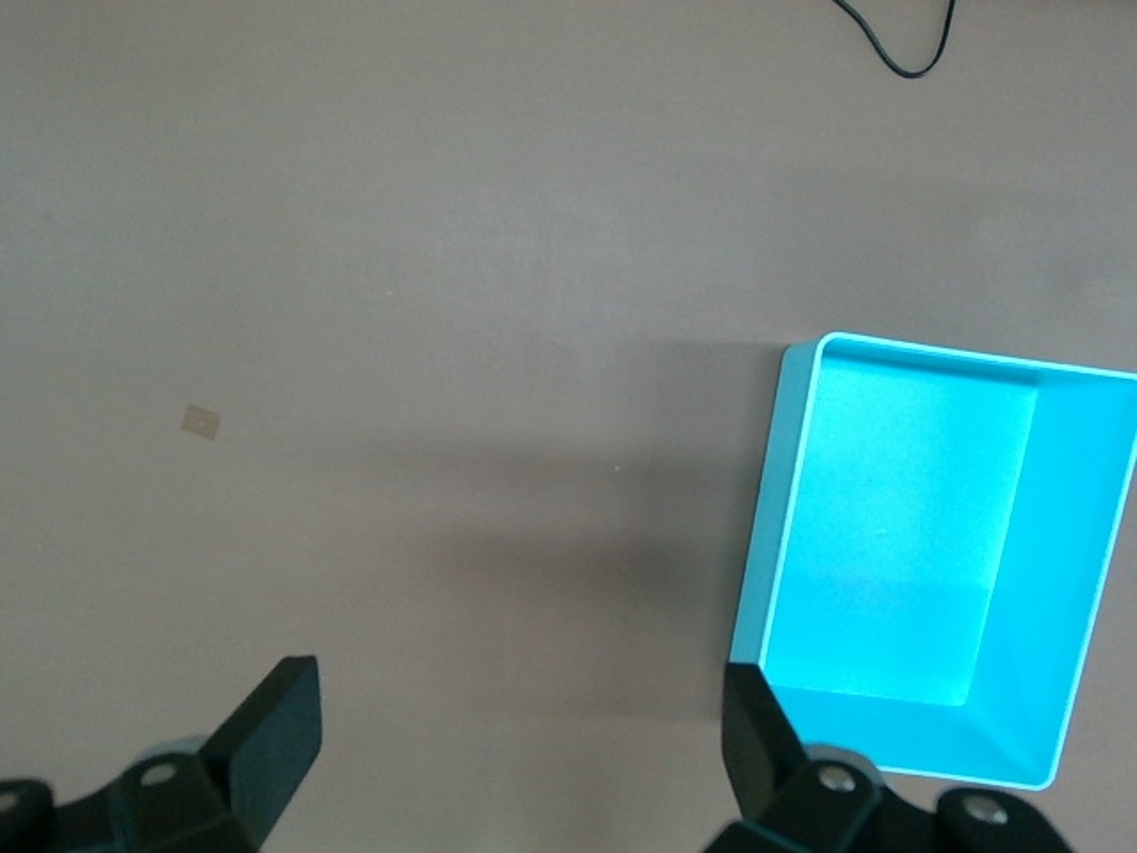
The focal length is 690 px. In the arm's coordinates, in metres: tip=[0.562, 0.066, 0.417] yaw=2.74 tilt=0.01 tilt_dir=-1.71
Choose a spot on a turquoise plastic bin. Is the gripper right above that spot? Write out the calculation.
Turquoise plastic bin: at (764, 587)
Spot straight below the gripper: (557, 449)
Error right in the picture ≈ 0.158 m
Error up in the picture ≈ -0.100 m
Picture right, in the arm's axes = (cos(yaw), sin(yaw)) = (cos(2.74), sin(2.74)) = (-0.920, 0.391)
Picture up, in the arm's axes = (-sin(yaw), cos(yaw)) = (-0.391, -0.920)
Move = error right · picture right + error up · picture up = 0.158 · (-0.920, 0.391) + (-0.100) · (-0.391, -0.920) = (-0.106, 0.154) m
Target = tip + move = (0.562, 0.066) + (-0.106, 0.154) = (0.456, 0.220) m
Length of the move = √((-0.106)² + 0.154²) = 0.187 m
Lined up (within 0.02 m)? 0.187 ≥ 0.02, so no
